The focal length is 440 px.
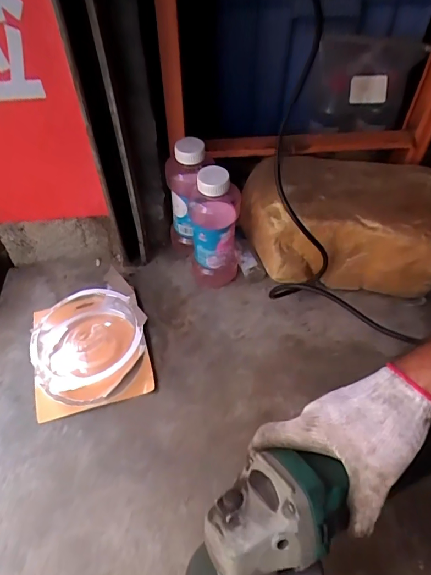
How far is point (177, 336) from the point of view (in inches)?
25.17

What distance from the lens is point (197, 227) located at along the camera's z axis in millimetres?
604

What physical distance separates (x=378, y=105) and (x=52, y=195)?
578mm

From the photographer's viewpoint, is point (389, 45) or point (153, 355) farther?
point (389, 45)

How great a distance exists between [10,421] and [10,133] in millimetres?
367

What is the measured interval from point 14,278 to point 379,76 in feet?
2.300

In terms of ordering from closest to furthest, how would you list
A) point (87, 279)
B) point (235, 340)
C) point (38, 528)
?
point (38, 528), point (235, 340), point (87, 279)

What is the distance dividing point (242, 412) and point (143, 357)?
15.7 centimetres

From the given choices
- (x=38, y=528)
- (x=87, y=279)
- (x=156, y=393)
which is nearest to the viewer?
(x=38, y=528)

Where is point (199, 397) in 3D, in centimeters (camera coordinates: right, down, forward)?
(-2.1, 14.2, 56.6)

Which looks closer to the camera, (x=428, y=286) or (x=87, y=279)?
(x=428, y=286)

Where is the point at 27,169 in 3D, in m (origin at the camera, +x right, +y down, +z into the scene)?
(-0.258, -0.162, 0.598)

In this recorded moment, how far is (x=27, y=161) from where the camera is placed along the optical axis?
59.1 centimetres

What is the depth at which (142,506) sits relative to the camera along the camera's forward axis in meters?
0.491

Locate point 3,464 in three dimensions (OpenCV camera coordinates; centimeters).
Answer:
(-25.7, 21.4, 52.7)

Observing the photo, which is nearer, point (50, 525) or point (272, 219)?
point (50, 525)

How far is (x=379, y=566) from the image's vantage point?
1.475ft

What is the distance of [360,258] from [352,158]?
0.193 m

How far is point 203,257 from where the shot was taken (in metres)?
0.653

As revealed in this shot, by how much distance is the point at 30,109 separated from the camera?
518 millimetres

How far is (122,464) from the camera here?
0.527 meters

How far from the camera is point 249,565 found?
0.304 m

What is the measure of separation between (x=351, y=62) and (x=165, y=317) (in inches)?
20.15
